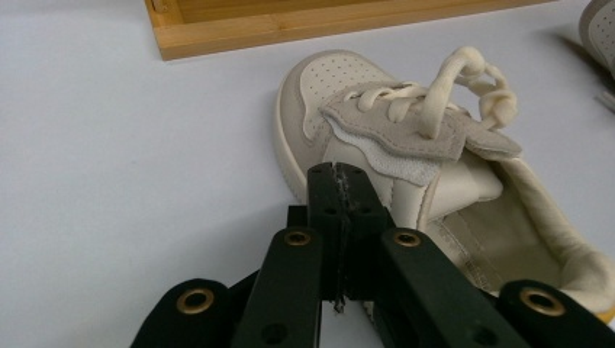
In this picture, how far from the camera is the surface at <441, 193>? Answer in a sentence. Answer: From the lens, the surface at <441, 193> is about 9.6 cm away.
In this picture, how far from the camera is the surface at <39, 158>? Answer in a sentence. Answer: From the lens, the surface at <39, 158> is about 14.6 cm away.
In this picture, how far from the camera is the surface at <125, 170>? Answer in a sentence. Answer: From the lens, the surface at <125, 170> is about 14.9 cm away.
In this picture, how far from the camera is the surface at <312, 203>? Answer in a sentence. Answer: From the lens, the surface at <312, 203> is about 8.3 cm away.
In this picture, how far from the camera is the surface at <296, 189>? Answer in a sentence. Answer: From the lens, the surface at <296, 189> is about 14.5 cm away.
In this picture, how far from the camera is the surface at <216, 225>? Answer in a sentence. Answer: From the lens, the surface at <216, 225> is about 14.2 cm away.
